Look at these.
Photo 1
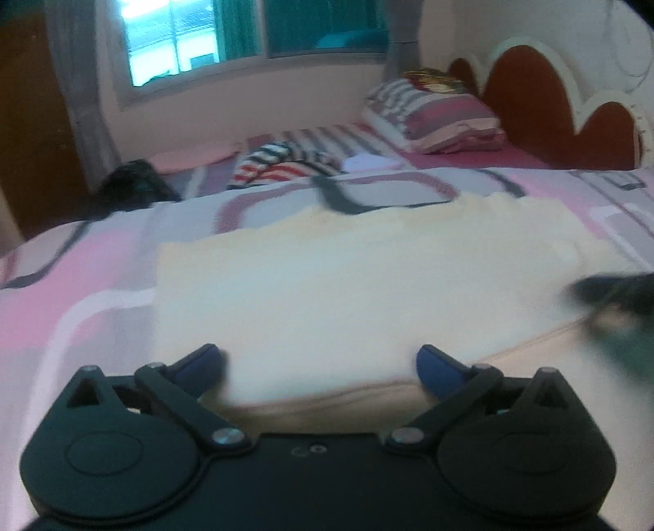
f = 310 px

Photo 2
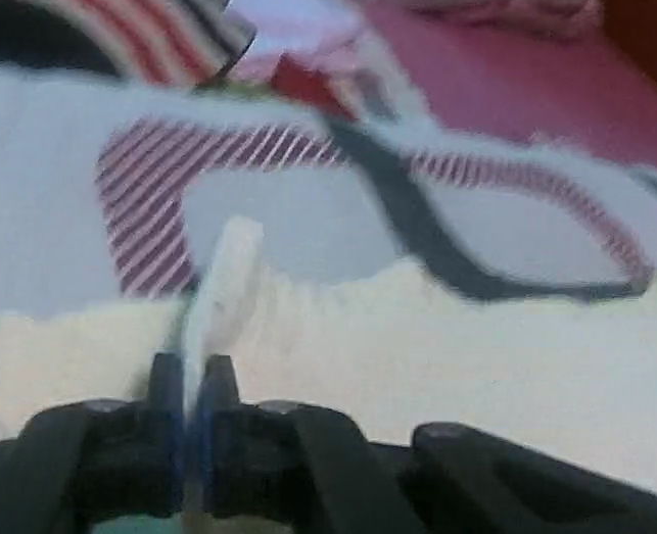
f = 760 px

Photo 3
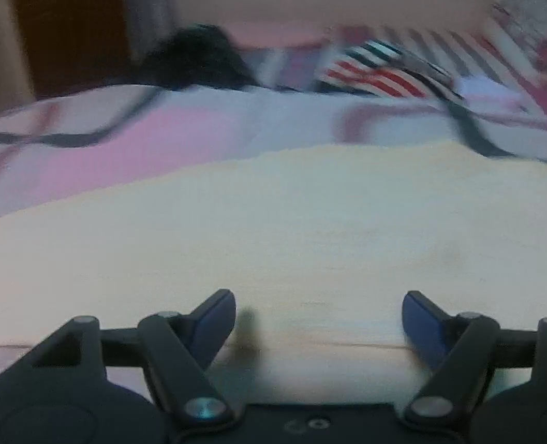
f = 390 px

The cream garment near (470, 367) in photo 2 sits 9.1 inches from the camera.
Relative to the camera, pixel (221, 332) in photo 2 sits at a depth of 7.3 inches.
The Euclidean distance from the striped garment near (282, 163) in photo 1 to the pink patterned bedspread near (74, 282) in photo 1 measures 23.7 inches.
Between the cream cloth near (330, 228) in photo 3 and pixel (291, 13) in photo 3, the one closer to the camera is the cream cloth near (330, 228) in photo 3.
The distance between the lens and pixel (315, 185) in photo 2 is 10.9 inches.
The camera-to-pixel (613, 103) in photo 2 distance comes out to 52.1 inches.
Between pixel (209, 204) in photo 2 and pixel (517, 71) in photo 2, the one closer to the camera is pixel (209, 204) in photo 2.
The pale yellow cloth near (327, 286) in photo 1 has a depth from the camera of 7.9 inches.
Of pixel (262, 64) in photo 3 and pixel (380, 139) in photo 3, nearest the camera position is pixel (380, 139) in photo 3.
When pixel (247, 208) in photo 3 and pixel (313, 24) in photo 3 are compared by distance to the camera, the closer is pixel (247, 208) in photo 3.
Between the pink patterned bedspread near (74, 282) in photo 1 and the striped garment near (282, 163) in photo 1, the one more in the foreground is the pink patterned bedspread.
